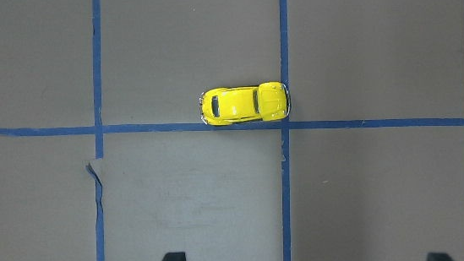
How wide is the yellow beetle car, so I know how far to open the claw? Answer in centimeters. A rough figure will do. 4 centimeters
Longest visible extent of the yellow beetle car? Answer in centimeters. A rough figure will do. 11 centimeters
Quick one: depth of the yellow beetle car? Answer in centimeters. A rough figure will do. 47 centimeters
